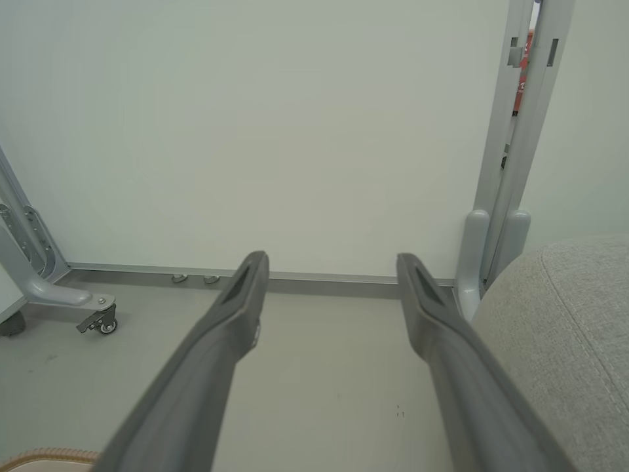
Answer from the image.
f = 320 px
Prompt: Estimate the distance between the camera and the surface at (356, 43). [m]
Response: 0.446 meters

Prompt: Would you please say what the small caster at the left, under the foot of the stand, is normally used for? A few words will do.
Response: Rolling the stand around

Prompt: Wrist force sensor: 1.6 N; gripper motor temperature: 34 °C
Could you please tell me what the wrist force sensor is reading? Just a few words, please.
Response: 1.6 N

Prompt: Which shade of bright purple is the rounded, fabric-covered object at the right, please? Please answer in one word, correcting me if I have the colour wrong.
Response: Grey

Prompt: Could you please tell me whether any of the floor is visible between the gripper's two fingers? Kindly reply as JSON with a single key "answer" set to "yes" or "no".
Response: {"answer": "yes"}

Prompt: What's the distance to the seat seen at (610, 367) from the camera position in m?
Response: 0.182 meters

